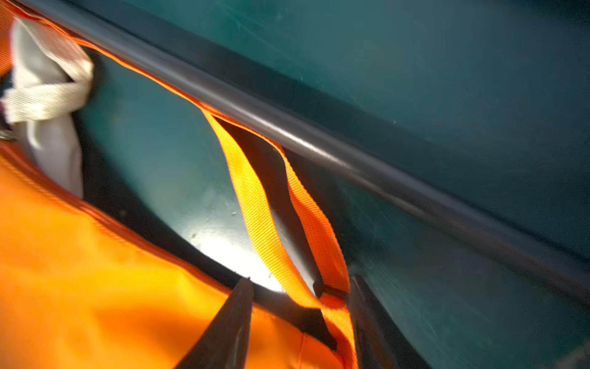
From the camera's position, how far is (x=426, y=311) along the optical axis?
0.123 meters

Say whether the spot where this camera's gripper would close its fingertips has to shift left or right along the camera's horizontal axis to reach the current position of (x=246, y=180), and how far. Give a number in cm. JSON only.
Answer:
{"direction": "left", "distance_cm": 2.9}

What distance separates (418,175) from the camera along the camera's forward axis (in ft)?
0.412

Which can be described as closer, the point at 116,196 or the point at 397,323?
the point at 397,323

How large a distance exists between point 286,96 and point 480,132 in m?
0.120

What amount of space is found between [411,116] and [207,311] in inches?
6.92

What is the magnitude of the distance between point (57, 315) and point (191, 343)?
0.329ft

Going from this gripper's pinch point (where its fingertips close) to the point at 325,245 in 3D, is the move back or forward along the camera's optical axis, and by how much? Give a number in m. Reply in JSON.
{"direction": "forward", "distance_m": 0.020}

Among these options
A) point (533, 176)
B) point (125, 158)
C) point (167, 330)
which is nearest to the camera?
point (533, 176)

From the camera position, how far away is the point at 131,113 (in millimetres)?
172

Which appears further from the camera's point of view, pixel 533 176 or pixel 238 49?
pixel 238 49

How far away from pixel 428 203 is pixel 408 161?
3.8 cm

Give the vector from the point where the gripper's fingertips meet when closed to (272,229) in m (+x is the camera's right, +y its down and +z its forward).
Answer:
(-0.013, -0.023, 0.021)

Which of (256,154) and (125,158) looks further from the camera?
(125,158)

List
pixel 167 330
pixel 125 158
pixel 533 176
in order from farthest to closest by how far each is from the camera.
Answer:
pixel 125 158
pixel 167 330
pixel 533 176

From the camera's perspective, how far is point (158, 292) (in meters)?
0.142

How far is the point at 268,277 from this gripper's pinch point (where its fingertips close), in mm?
54

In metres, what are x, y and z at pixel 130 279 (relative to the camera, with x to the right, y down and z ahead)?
(-0.114, 0.066, 0.143)

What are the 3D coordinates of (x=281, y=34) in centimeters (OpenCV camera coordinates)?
(-1.0, -9.5, 14.8)

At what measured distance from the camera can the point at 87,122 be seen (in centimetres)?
18.2

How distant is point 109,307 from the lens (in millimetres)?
143

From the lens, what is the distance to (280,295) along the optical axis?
0.141 metres

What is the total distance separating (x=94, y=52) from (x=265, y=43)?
159 mm

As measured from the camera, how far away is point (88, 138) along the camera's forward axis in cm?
18.1

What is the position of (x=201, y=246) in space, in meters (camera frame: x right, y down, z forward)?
(-0.070, 0.048, 0.155)

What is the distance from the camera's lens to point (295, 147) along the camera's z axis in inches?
4.22
